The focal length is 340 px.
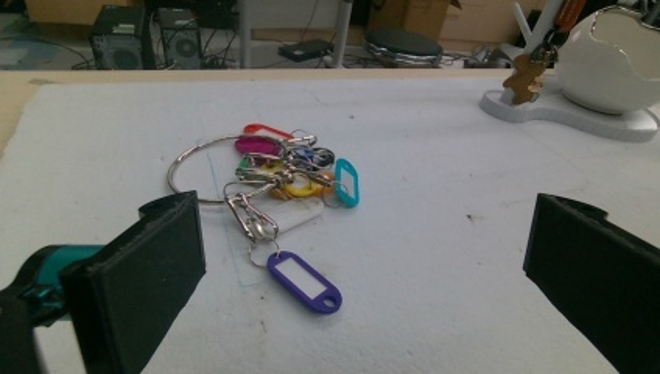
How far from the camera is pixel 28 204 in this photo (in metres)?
0.201

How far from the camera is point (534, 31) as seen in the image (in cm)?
34.8

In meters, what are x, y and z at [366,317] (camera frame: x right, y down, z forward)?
(0.019, 0.068, 0.177)

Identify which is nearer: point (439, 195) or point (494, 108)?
point (439, 195)

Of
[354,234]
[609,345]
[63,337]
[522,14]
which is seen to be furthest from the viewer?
[522,14]

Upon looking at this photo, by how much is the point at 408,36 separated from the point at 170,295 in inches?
59.58

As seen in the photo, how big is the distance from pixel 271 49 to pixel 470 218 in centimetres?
233.8

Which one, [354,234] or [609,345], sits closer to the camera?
[609,345]

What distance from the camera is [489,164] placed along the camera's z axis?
31.5 cm

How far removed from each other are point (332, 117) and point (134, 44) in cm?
124.5

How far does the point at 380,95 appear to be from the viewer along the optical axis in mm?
398

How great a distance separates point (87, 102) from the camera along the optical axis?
298 mm

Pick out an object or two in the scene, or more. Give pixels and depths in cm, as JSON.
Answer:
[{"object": "teal tag", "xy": [347, 184], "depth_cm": 25.2}, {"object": "purple tag", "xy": [305, 282], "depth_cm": 18.5}]

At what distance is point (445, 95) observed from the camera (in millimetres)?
431

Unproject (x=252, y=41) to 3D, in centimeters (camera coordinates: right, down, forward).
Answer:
(-55.1, -103.9, 240.1)

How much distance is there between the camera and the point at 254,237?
198 mm

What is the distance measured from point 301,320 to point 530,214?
202 millimetres

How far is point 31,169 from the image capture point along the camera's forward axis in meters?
0.225
